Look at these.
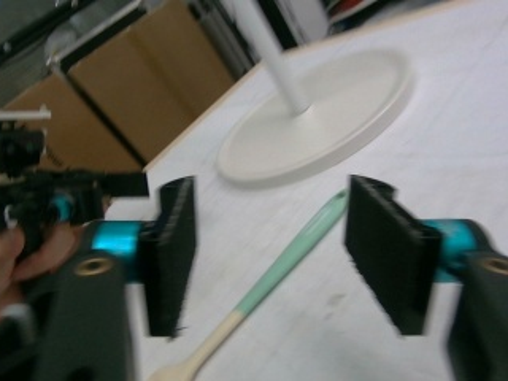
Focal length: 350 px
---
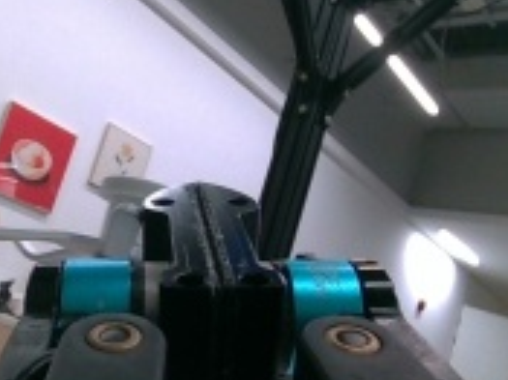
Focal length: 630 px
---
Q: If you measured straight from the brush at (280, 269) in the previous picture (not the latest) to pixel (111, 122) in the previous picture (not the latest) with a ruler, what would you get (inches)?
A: 70.4 inches
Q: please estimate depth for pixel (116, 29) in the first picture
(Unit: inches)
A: 75.5 inches
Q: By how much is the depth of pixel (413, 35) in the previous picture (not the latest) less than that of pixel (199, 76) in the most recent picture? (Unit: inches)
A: 153.4 inches
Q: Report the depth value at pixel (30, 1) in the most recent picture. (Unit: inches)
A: 127.6 inches
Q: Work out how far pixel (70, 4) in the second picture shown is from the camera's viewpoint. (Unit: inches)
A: 135.8 inches
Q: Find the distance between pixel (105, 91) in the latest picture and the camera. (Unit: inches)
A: 144.1 inches
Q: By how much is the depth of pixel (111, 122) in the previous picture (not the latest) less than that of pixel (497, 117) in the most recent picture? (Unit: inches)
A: 173.1 inches
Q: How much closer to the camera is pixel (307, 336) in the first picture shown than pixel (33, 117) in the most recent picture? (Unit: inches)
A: 122.8 inches
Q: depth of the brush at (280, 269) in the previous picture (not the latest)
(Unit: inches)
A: 8.6 inches
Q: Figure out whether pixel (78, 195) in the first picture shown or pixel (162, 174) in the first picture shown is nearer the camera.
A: pixel (78, 195) in the first picture shown
